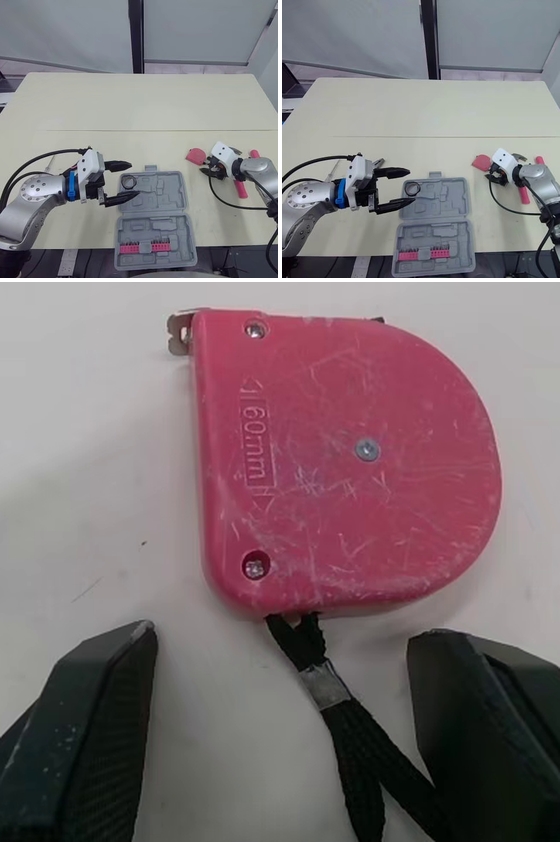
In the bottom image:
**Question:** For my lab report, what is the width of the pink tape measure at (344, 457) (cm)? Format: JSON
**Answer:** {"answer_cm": 5.5}

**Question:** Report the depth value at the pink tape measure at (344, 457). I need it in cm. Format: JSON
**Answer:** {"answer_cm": 9.6}

